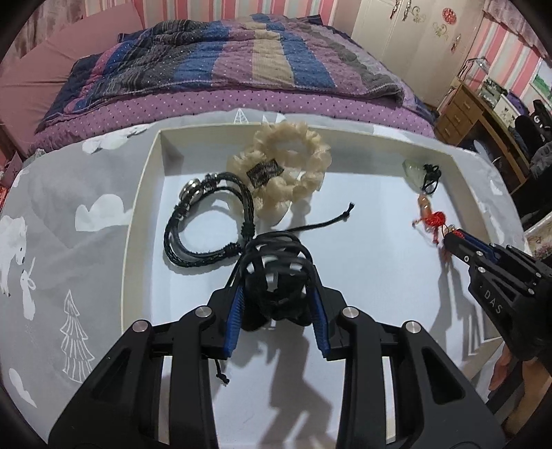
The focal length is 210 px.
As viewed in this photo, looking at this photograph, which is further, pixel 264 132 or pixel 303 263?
pixel 264 132

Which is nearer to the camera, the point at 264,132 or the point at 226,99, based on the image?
the point at 264,132

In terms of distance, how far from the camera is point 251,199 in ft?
0.473

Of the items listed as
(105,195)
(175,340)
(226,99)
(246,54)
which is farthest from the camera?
(246,54)

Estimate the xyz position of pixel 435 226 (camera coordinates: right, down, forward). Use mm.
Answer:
(162, 6, 172)

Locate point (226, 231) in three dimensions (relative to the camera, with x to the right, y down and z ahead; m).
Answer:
(-0.035, 0.008, 0.147)

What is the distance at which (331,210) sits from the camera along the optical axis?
16.6 cm

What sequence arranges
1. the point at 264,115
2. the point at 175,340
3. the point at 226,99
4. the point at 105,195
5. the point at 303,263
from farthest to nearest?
the point at 226,99 > the point at 264,115 > the point at 105,195 > the point at 303,263 > the point at 175,340

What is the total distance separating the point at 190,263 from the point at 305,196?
0.086m

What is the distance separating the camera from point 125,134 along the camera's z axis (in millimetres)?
176

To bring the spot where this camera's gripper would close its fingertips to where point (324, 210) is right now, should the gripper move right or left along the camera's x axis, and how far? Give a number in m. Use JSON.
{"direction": "right", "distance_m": 0.038}

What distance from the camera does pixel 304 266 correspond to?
0.323 ft

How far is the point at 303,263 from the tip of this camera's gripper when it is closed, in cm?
3.7

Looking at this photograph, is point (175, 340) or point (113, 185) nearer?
point (175, 340)

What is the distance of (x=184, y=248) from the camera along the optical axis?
0.435ft

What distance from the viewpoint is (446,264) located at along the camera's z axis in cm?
15.9

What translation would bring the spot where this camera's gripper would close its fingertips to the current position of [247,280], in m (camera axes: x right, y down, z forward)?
(-0.013, -0.006, -0.033)

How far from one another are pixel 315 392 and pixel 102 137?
1.045 feet

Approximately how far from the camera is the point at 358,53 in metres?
1.009

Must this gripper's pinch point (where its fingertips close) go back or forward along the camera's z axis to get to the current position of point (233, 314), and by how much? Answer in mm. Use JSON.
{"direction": "back", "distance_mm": 53}

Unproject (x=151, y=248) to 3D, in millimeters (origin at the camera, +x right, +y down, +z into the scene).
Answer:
(-87, 19, 131)

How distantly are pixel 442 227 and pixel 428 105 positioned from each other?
2949mm

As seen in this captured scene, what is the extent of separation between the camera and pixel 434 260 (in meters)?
0.159

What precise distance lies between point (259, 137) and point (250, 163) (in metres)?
0.021

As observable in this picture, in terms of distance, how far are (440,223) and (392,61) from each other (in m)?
2.383

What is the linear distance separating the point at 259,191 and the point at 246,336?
0.096m

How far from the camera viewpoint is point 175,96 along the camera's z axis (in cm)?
64.0
